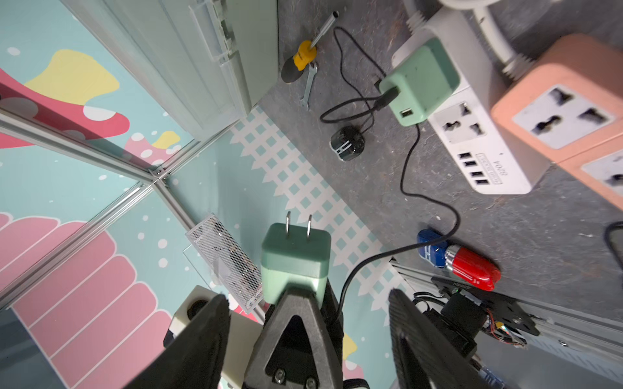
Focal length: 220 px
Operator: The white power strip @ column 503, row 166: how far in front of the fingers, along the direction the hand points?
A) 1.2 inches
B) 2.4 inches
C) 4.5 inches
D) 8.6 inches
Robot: C
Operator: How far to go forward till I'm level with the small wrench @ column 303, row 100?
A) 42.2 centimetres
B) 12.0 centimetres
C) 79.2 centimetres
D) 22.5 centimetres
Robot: A
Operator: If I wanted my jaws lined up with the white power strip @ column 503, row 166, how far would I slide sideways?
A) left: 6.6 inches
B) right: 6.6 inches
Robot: B
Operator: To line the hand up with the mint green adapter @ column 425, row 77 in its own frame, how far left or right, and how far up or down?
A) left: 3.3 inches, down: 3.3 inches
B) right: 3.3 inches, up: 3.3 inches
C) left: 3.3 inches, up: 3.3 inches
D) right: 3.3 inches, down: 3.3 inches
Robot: B
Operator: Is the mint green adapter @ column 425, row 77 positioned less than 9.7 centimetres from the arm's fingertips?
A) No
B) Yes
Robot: A
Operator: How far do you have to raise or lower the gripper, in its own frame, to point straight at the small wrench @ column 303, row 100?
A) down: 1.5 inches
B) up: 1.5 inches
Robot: B
